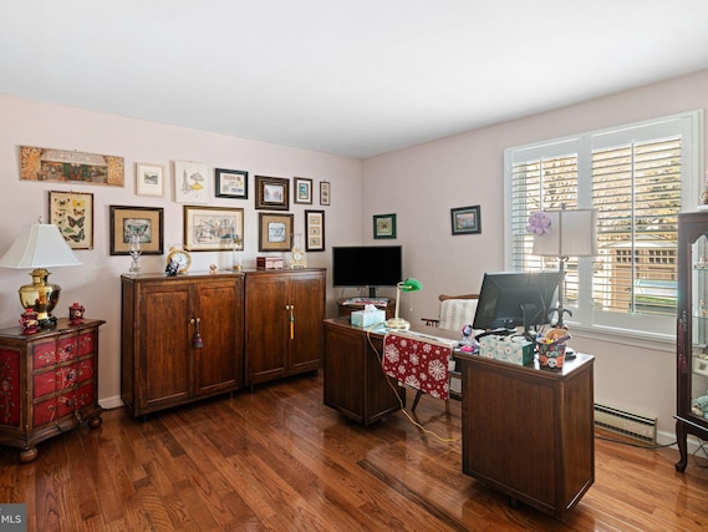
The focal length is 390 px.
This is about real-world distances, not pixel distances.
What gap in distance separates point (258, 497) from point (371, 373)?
1.13 metres

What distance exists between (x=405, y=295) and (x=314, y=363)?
137cm

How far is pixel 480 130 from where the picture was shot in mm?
3948

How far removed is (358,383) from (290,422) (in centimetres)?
71

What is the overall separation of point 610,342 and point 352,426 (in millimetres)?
2127

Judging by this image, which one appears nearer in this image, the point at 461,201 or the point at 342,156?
the point at 461,201

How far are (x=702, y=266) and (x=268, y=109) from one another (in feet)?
10.8

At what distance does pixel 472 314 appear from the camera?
3.39 meters

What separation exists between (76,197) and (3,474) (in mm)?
2058

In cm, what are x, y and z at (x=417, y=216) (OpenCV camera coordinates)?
(74, -58, 459)

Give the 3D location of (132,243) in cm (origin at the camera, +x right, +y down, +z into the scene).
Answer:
(-202, -20, 347)

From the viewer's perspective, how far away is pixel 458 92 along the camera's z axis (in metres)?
3.05

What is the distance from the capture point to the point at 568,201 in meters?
3.38

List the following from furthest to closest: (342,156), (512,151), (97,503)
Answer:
(342,156) > (512,151) > (97,503)

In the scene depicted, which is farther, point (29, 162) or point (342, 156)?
point (342, 156)

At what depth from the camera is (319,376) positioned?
4347 mm

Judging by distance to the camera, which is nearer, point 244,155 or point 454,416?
point 454,416

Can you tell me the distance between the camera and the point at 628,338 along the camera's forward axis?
3.03m

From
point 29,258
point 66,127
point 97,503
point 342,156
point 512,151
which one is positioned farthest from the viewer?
point 342,156

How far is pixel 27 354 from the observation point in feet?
8.28

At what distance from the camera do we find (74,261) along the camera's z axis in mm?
2773

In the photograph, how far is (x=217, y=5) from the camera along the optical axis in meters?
1.91

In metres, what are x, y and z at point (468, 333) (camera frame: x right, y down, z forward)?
(0.72, 0.42, 2.49)
